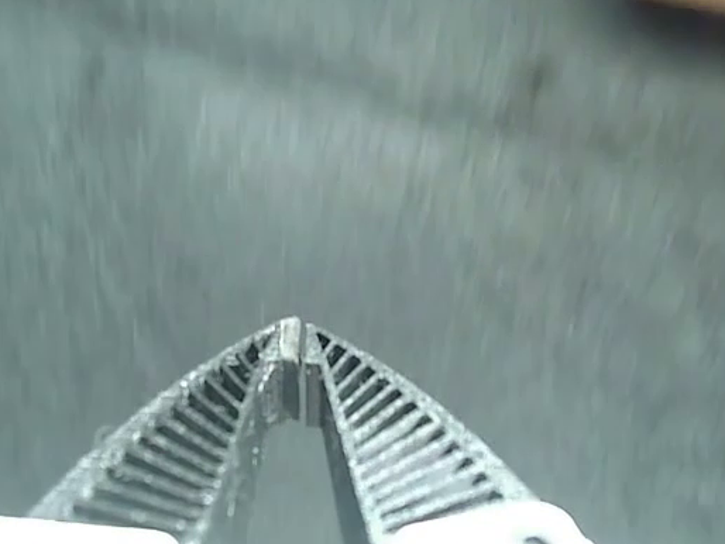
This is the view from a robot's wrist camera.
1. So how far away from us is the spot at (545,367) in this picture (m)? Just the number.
0.167
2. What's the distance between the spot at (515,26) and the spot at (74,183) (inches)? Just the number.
5.2
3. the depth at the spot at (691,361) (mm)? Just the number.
175
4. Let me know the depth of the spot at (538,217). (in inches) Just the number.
7.0
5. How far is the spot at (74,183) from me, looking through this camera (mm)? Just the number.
155
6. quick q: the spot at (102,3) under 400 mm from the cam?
Yes.
